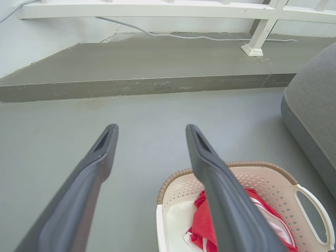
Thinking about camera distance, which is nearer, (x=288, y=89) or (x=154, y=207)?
(x=154, y=207)

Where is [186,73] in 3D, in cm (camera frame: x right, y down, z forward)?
(6.7, -18.9, 62.8)

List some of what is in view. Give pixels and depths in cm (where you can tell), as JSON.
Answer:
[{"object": "white railing", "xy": [167, 10], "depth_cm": 53.4}, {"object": "low concrete-like step", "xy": [132, 88], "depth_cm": 60.0}, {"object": "thin cable", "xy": [188, 37]}]

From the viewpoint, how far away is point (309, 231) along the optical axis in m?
0.33

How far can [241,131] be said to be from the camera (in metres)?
0.60

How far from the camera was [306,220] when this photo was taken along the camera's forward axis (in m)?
0.34

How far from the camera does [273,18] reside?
649mm

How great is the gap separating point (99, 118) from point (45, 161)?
201 millimetres

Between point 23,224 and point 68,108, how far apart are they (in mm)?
351

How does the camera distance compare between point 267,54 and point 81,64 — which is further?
point 267,54

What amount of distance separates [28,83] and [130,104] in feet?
1.12

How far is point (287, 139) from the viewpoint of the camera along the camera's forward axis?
609mm

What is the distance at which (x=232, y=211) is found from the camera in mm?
62

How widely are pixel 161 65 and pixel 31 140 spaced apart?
50.4 centimetres

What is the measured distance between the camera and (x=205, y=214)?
1.236 feet

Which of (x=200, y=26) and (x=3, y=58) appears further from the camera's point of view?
(x=200, y=26)

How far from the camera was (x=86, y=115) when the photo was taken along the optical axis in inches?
21.40

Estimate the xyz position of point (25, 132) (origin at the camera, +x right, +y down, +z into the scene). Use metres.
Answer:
(-0.439, 0.022, 0.472)
